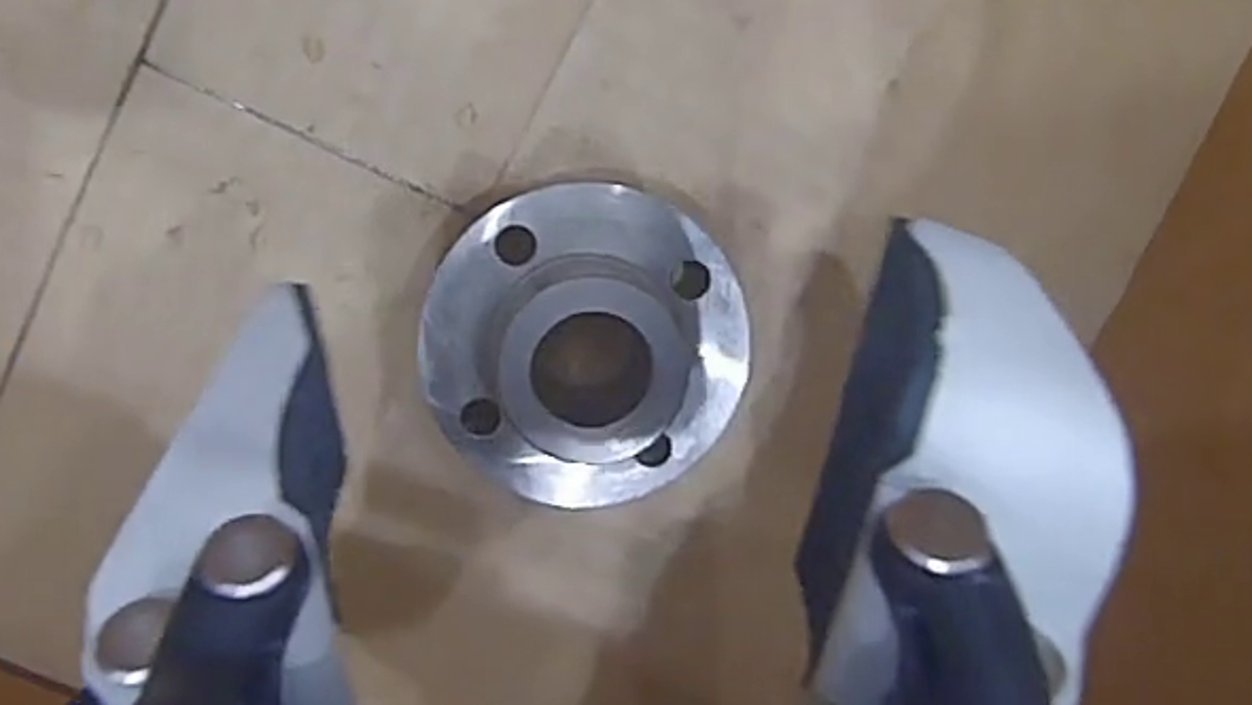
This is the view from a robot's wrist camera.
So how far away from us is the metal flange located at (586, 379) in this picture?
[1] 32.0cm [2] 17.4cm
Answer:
2
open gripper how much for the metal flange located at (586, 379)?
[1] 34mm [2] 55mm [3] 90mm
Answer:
2
